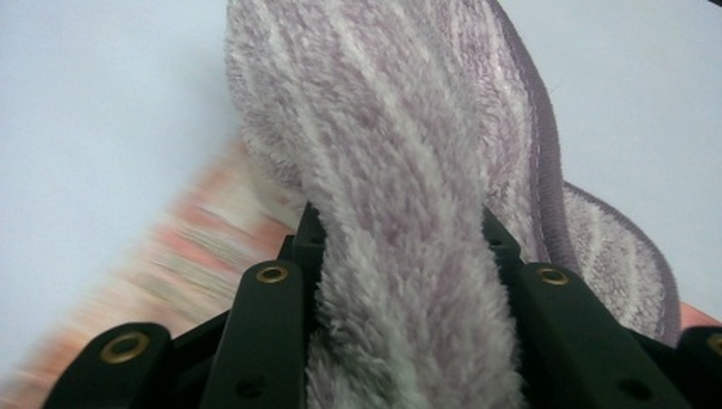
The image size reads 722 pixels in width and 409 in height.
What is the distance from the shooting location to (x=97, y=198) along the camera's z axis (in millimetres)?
118

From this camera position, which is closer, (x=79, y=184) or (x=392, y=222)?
(x=392, y=222)

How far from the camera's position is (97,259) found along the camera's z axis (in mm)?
110

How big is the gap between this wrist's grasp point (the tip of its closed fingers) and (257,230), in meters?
0.043

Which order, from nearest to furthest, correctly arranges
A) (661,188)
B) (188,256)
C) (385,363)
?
(385,363) < (188,256) < (661,188)

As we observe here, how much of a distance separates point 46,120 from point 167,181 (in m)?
0.048

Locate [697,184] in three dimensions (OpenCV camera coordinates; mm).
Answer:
(141, -8, 154)

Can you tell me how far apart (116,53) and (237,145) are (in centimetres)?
6.3

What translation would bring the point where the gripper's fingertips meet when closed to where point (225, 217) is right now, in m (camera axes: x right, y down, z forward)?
(-0.053, -0.002, 0.008)

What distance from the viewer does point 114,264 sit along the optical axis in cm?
11.0

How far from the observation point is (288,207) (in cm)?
10.9

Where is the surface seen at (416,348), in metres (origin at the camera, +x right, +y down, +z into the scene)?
(0.009, 0.024, 0.062)

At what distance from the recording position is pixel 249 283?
68 millimetres

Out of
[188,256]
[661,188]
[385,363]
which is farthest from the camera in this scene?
[661,188]

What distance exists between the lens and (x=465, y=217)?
7.6 centimetres

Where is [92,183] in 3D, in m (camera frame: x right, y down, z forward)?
(-0.087, -0.007, 0.119)

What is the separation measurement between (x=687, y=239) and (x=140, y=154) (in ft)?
0.669

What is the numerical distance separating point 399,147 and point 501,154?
0.052 metres

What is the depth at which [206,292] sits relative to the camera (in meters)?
0.110

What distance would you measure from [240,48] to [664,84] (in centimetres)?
19.7

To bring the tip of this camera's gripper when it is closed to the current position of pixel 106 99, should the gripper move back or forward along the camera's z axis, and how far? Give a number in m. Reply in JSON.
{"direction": "forward", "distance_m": 0.020}

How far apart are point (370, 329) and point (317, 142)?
1.54 inches

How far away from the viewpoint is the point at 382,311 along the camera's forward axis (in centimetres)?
6.5

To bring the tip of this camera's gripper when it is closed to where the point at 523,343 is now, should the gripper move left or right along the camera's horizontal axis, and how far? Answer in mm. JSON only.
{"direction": "right", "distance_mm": 20}

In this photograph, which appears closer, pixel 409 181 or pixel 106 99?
pixel 409 181

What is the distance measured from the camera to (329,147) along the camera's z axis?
0.078 metres

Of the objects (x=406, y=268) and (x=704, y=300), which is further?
(x=704, y=300)
